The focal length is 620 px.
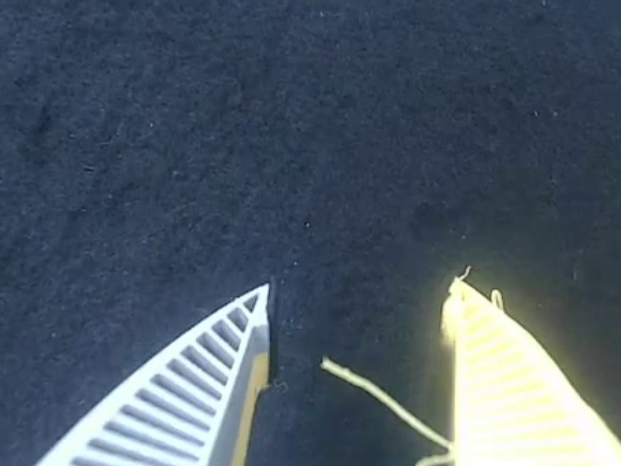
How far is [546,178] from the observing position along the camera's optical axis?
8.40 inches

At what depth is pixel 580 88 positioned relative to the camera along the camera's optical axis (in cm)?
23.2

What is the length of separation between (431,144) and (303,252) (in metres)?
0.061

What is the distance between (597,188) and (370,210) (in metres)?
0.083

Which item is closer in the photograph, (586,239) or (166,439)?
(166,439)

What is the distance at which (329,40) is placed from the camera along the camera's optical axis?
0.743 ft

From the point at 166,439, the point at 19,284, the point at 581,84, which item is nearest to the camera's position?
the point at 166,439

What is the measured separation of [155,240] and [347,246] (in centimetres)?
5.8

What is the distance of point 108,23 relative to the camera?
21.7cm

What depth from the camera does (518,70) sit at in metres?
0.232

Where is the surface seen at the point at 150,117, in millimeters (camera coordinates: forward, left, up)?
(205, 52, 38)

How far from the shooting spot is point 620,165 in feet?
0.721

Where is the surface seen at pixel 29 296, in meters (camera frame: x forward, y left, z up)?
(0.177, 0.077, -0.017)

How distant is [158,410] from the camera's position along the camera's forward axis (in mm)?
100

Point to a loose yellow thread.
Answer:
(380, 396)

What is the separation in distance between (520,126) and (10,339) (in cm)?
17.6

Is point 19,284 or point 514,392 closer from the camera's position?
point 514,392

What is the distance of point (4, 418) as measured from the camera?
0.164 m
